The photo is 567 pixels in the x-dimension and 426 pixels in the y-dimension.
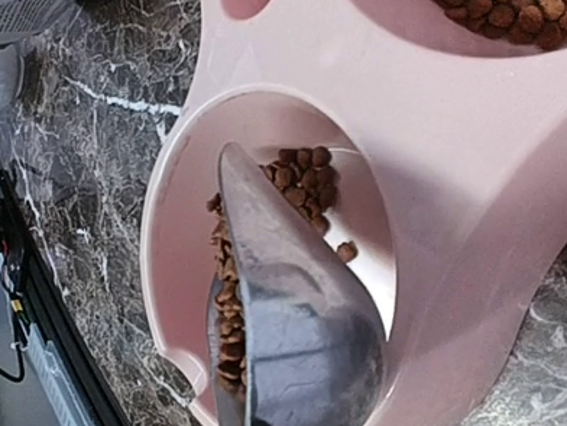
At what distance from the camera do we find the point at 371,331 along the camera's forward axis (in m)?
0.103

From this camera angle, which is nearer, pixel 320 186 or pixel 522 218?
pixel 522 218

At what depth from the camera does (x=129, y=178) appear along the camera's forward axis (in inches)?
12.83

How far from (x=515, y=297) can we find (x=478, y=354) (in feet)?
0.065

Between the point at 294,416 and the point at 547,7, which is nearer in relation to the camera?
the point at 294,416

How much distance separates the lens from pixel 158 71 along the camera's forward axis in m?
0.301

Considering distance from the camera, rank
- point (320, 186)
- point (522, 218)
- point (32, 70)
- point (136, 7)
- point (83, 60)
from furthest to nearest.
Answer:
point (32, 70)
point (83, 60)
point (136, 7)
point (320, 186)
point (522, 218)

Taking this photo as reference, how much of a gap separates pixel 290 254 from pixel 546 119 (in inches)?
2.46

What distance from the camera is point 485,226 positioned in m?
0.108

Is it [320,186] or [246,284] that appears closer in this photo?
[246,284]

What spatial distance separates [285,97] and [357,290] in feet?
0.244

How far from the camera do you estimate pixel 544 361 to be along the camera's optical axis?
0.457 ft

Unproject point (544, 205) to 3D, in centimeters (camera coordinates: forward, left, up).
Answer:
(11.2, -6.5, 0.2)

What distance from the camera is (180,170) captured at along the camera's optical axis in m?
0.202

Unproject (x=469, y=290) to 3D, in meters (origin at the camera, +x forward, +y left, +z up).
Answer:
(0.119, -0.047, -0.019)

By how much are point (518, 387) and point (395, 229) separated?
0.248ft

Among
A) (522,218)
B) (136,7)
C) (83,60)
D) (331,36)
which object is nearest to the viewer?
(522,218)

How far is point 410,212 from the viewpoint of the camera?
120 millimetres

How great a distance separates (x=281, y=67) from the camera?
151 millimetres

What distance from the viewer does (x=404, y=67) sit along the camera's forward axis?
0.396 feet

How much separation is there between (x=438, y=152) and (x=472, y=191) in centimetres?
1.3

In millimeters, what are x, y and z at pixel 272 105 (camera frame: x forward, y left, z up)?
(170, 4, 37)

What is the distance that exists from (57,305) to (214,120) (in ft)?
1.120
